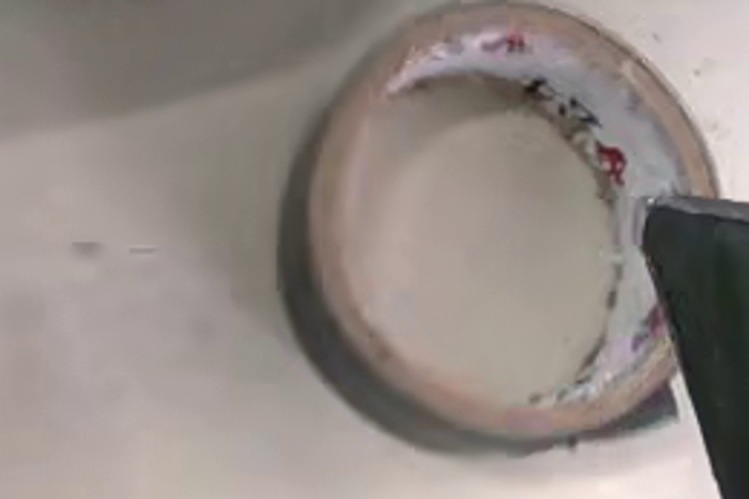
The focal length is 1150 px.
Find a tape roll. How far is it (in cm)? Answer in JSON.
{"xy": [540, 56], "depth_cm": 14.3}
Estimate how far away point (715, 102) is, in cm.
15.3
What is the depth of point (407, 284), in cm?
13.6
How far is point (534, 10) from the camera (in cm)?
14.3
